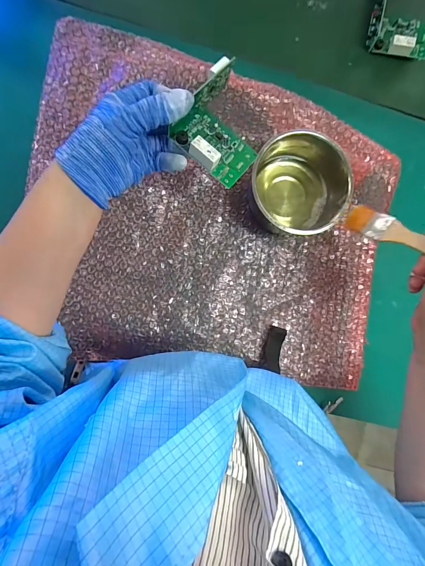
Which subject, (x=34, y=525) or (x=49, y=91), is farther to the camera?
(x=49, y=91)

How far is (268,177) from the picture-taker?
0.413 metres

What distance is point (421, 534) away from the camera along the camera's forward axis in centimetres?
21.9

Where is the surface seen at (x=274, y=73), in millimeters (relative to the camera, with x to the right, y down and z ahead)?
(101, -342, 486)

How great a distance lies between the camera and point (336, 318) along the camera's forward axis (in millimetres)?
428

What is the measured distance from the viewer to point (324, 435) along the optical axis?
30.7 cm

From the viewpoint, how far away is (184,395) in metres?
0.220

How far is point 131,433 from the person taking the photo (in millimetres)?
189

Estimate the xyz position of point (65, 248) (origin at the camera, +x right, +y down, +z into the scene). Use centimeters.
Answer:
(-13.4, -3.1, 27.2)

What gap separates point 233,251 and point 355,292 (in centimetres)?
18.7

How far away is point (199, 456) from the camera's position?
17.0 cm

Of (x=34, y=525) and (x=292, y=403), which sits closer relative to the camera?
(x=34, y=525)

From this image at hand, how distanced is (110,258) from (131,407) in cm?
24.0

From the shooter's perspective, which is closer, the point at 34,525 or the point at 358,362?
the point at 34,525

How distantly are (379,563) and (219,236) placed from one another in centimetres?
34.1

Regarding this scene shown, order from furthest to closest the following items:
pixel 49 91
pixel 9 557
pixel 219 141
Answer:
1. pixel 49 91
2. pixel 219 141
3. pixel 9 557

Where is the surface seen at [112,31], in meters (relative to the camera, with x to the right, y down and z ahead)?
(-0.131, -0.329, 0.390)

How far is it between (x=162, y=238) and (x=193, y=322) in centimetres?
12.2

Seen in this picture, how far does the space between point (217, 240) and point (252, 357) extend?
16.9cm

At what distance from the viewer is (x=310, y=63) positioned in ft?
1.499

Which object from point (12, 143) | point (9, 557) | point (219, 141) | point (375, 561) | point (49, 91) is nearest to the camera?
point (9, 557)

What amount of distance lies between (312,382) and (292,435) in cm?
20.1

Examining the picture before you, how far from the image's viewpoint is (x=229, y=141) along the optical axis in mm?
311
